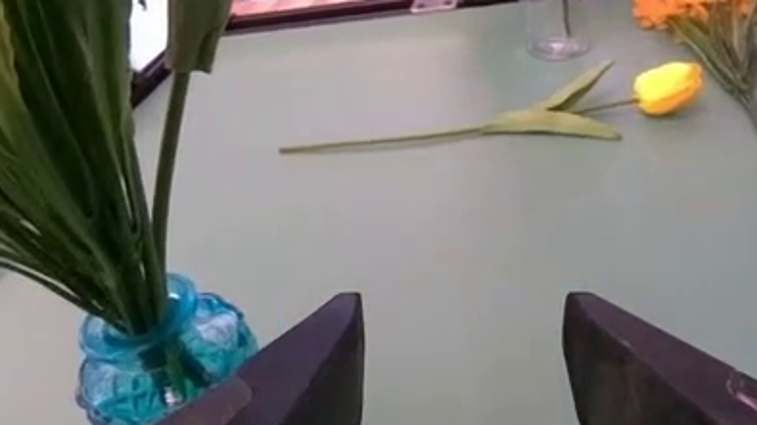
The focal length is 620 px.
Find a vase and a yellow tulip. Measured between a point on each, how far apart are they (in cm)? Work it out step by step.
Vase: pixel (146, 372), depth ~ 18.7 cm
Yellow tulip: pixel (671, 83), depth ~ 44.7 cm
Offset across the image ~ 30.6 cm
Depth offset = 44.7 - 18.7 = 26.0 cm
Distance = sqrt(offset across the image**2 + depth offset**2) = sqrt(30.6**2 + 26.0**2) = 40.2 cm
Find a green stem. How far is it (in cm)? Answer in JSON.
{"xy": [470, 131], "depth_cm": 48.7}
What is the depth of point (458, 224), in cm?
40.3
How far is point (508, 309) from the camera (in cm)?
33.8
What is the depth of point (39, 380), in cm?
34.8
